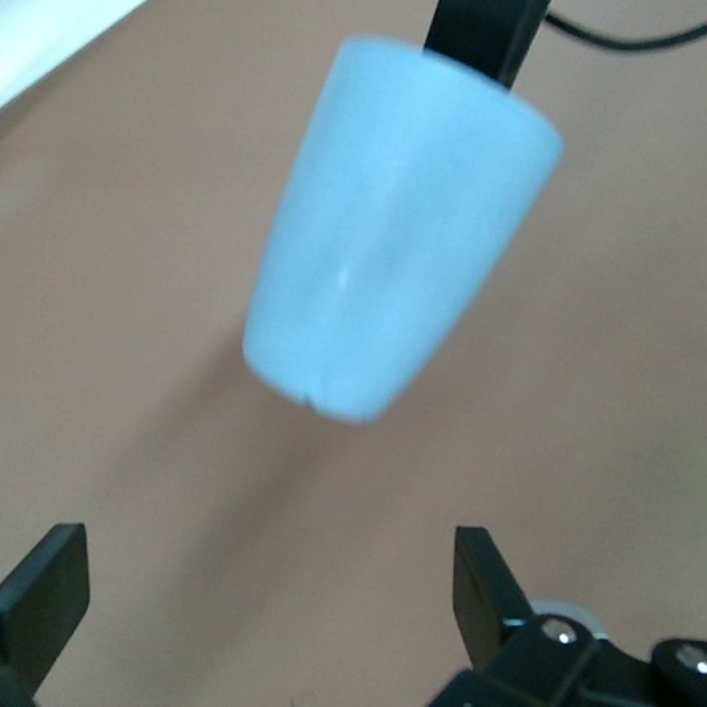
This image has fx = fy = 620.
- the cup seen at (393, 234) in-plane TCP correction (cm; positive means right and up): +5, +9
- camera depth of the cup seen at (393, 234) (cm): 27
